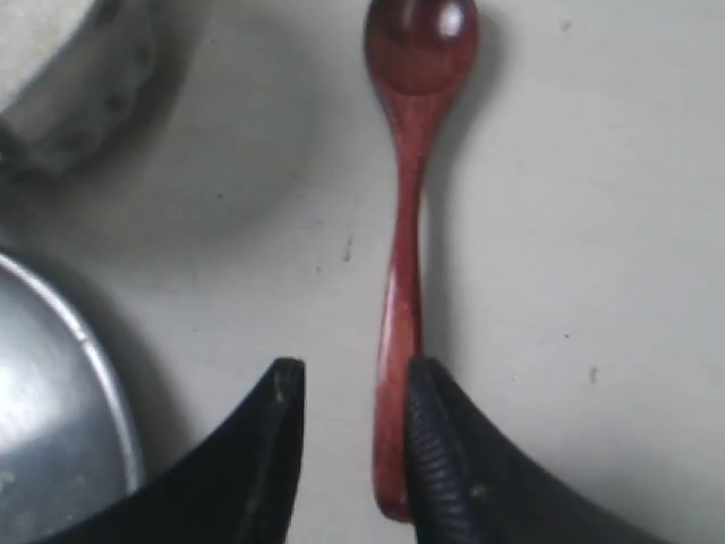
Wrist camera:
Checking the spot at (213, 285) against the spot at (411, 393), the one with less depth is the spot at (411, 393).
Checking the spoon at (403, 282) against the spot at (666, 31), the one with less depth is the spoon at (403, 282).
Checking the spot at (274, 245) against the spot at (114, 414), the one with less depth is the spot at (114, 414).
